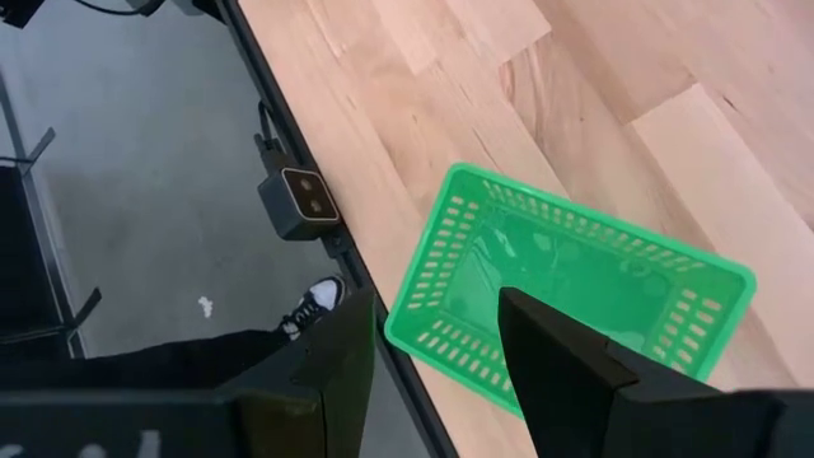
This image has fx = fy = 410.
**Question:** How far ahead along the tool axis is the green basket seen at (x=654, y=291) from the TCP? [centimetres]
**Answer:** 11.7

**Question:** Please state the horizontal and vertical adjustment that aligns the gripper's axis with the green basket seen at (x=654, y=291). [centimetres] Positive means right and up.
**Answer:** +13.8, -6.2

